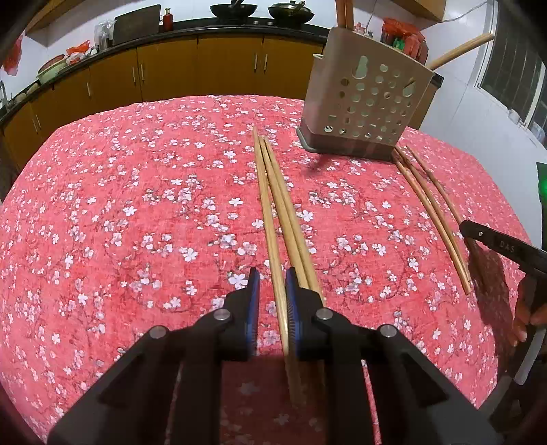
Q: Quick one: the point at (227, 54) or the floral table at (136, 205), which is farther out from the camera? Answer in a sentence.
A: Depth comparison of the floral table at (136, 205) and the point at (227, 54): the farther is the point at (227, 54).
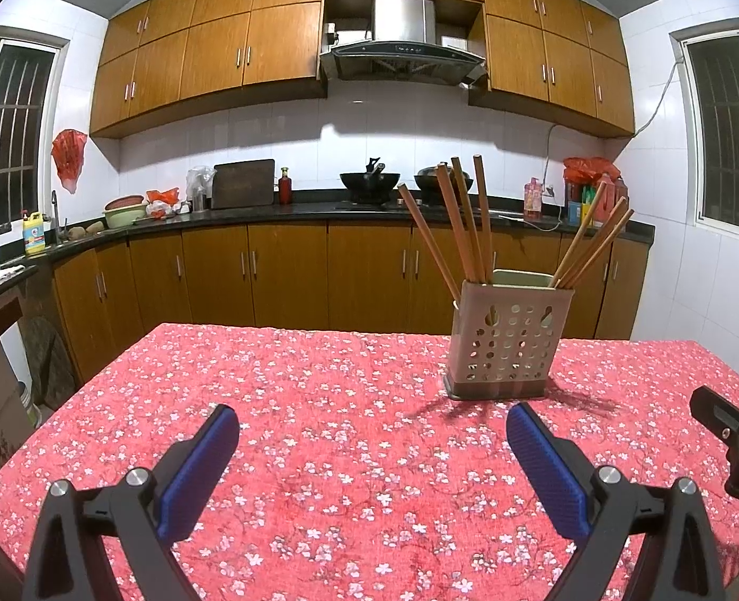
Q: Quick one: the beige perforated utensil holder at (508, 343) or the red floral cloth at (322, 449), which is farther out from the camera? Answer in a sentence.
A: Depth comparison of the red floral cloth at (322, 449) and the beige perforated utensil holder at (508, 343): the farther is the beige perforated utensil holder.
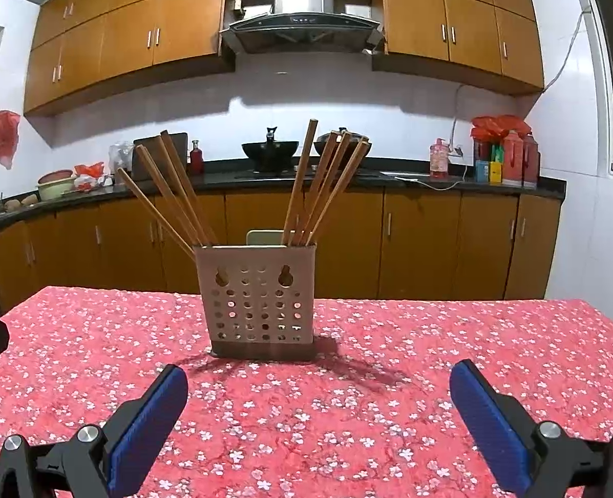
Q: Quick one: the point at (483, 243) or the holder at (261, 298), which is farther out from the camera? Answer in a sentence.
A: Depth comparison of the holder at (261, 298) and the point at (483, 243): the farther is the point at (483, 243).
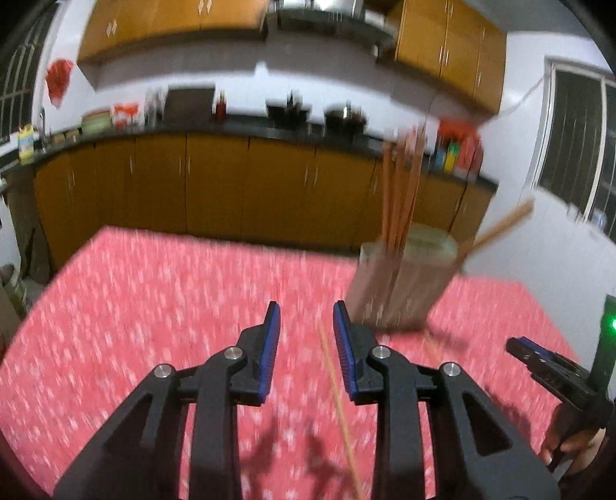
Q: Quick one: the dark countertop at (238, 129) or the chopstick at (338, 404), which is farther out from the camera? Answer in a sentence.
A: Depth comparison of the chopstick at (338, 404) and the dark countertop at (238, 129): the farther is the dark countertop.
